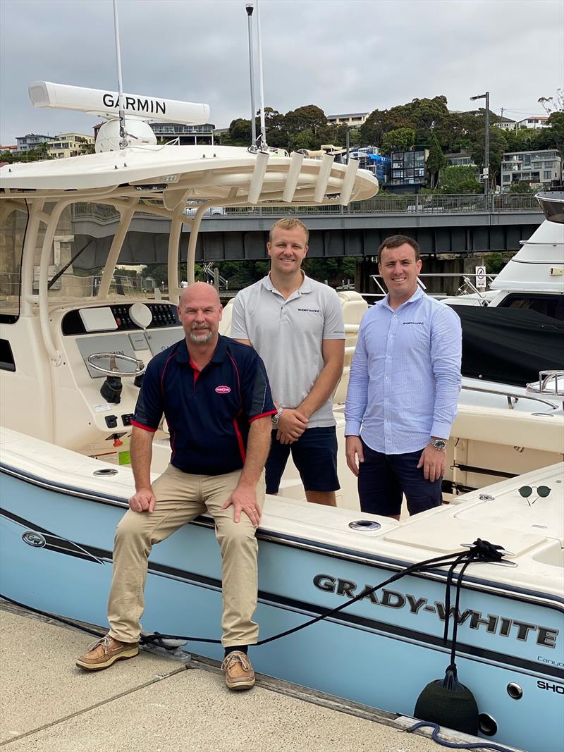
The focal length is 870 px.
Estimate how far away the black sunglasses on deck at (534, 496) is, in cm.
408.6
